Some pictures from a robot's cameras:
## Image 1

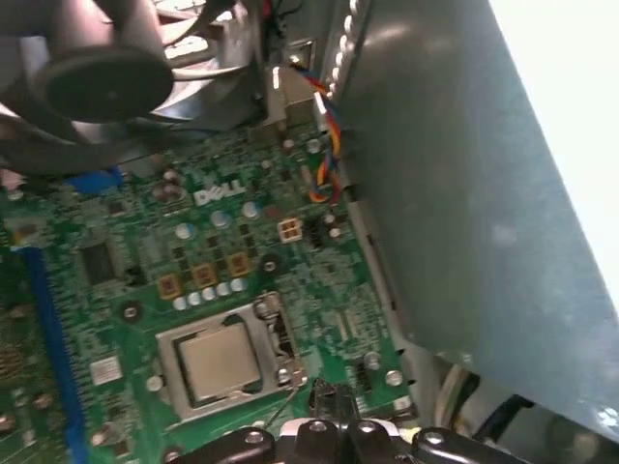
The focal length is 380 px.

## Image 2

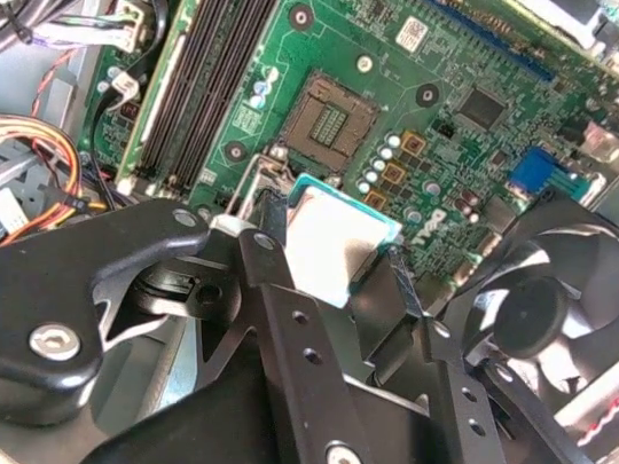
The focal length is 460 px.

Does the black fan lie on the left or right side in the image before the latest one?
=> Left
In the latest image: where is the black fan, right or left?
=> Right
